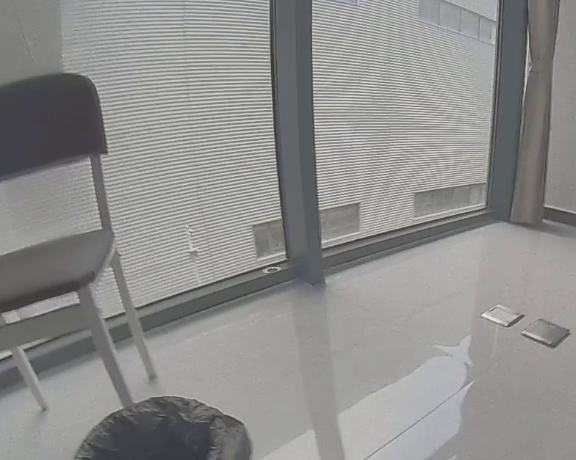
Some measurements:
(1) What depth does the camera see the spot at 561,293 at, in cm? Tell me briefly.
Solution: The camera is 122 cm from the spot at 561,293.
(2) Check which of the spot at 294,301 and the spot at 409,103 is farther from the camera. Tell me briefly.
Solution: the spot at 409,103
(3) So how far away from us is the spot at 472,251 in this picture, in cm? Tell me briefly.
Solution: 175 cm from the camera.
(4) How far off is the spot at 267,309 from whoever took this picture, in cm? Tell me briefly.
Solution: It's roughly 139 cm from the lens.
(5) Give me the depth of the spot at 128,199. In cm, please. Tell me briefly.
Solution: The camera is 132 cm from the spot at 128,199.
